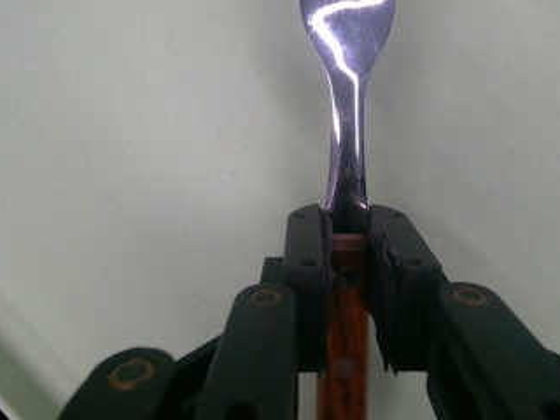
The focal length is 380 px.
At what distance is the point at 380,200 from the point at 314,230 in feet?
0.158

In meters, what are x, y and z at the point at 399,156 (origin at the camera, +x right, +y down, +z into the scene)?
(0.040, -0.018, 0.123)

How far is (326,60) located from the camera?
8.6cm

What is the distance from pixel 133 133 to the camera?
13.5cm

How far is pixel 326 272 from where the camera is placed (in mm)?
73

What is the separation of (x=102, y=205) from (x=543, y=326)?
155 millimetres

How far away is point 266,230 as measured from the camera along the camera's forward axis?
0.130 m

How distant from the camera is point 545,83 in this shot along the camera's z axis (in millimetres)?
115

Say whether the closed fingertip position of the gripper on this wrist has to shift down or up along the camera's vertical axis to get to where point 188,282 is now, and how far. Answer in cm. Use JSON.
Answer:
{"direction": "down", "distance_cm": 1.9}

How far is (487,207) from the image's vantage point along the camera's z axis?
12.0 centimetres

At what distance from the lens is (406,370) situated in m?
0.074

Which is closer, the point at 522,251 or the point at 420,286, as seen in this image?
the point at 420,286

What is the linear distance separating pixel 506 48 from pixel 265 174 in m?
0.089

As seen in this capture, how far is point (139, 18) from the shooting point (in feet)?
0.437

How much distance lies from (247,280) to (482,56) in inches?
4.22

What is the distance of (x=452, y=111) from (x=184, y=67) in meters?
0.091

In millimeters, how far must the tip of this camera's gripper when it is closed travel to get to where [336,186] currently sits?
23

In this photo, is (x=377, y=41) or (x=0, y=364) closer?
(x=377, y=41)

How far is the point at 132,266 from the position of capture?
13.7cm

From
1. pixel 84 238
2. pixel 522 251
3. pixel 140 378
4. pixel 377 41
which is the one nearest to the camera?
pixel 140 378

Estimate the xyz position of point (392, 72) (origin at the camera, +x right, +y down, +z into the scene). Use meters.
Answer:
(0.037, -0.045, 0.122)

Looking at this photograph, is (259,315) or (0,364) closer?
(259,315)

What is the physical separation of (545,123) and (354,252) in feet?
0.272

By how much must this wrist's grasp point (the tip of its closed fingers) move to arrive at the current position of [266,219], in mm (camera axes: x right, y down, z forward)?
(-22, -3, 19)

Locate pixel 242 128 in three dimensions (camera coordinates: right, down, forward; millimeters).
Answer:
(-12, -27, 130)

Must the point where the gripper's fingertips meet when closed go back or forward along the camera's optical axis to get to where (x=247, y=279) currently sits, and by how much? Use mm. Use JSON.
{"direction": "forward", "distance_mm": 21}

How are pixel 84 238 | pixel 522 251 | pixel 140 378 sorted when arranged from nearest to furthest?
pixel 140 378 → pixel 522 251 → pixel 84 238
